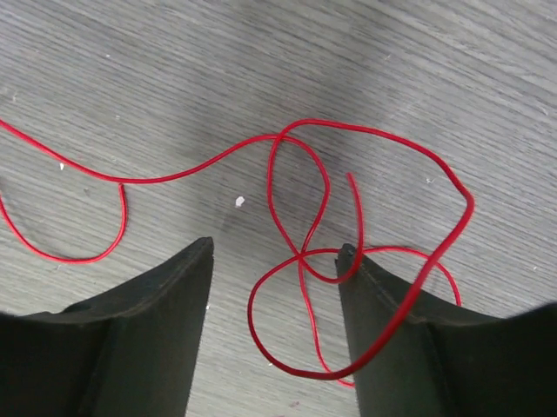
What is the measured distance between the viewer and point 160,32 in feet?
0.420

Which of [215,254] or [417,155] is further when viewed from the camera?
[215,254]

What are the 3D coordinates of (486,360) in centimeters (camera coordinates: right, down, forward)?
(2.9, 2.2, 4.8)

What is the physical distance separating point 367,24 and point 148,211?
0.120m

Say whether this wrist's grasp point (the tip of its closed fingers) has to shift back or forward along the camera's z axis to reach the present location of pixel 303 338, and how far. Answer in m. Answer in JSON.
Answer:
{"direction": "forward", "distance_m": 0.030}

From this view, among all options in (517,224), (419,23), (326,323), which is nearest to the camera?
(419,23)

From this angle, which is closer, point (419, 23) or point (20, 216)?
point (419, 23)

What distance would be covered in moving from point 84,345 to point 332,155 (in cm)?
11.3

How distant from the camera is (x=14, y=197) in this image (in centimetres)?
15.7

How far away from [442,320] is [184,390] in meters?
0.083

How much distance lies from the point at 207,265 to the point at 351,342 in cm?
6.3

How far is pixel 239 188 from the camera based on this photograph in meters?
0.150

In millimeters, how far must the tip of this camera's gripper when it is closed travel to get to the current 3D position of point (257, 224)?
14

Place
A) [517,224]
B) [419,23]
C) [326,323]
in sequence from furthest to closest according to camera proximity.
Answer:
1. [326,323]
2. [517,224]
3. [419,23]

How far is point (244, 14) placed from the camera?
0.125m

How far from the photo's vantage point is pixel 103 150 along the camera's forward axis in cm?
14.6

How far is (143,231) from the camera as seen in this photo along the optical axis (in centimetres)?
16.0

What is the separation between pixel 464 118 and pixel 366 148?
4.0cm

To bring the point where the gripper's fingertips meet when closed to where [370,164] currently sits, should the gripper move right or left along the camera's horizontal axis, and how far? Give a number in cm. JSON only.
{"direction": "right", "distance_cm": 4.1}

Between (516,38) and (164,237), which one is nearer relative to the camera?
(516,38)

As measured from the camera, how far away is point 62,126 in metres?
0.143

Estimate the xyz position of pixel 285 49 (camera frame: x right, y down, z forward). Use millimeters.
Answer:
(2, -60, 128)

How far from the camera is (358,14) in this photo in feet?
0.403

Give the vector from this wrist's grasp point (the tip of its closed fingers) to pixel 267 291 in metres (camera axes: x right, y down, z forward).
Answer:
(-0.003, 0.023, 0.020)

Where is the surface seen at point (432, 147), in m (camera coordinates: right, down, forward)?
(0.063, -0.025, 0.139)

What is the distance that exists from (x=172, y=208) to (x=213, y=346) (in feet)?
0.266

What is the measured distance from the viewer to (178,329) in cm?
10.0
